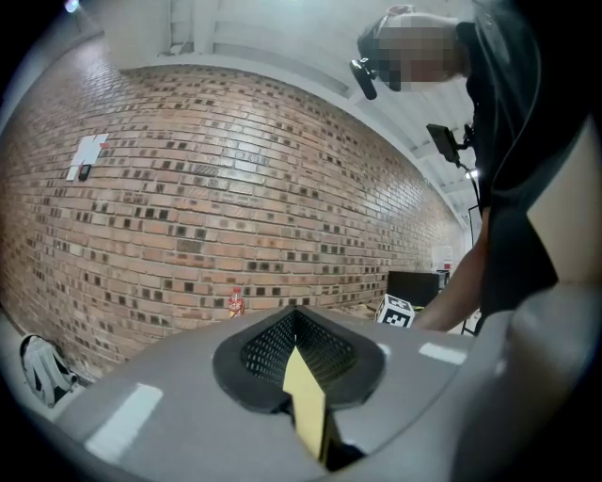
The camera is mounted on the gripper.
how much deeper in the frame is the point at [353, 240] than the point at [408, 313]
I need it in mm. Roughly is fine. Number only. 678
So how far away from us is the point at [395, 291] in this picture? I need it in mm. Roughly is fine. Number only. 937
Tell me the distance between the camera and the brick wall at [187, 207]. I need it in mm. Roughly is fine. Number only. 520
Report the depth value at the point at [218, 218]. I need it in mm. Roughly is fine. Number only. 576
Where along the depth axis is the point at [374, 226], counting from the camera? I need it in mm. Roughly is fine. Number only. 995
